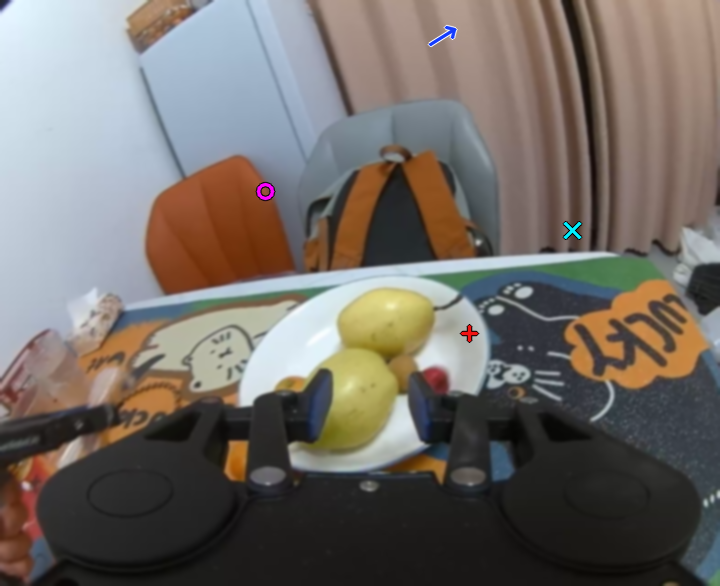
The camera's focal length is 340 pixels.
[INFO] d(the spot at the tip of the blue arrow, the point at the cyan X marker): 100.0 centimeters
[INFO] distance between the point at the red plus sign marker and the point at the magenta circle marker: 83.9 centimeters
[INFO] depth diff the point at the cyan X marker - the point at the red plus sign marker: 106.2 centimeters
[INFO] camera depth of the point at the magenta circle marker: 93.8 centimeters
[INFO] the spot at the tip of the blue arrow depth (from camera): 95.2 centimeters
